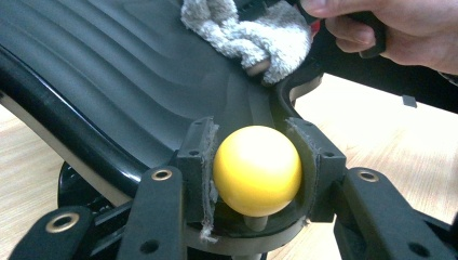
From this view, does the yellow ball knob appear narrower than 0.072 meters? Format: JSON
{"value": true}

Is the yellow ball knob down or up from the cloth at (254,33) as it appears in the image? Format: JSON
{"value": "down"}

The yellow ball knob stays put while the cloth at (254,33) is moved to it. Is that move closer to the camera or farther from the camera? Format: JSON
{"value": "closer"}

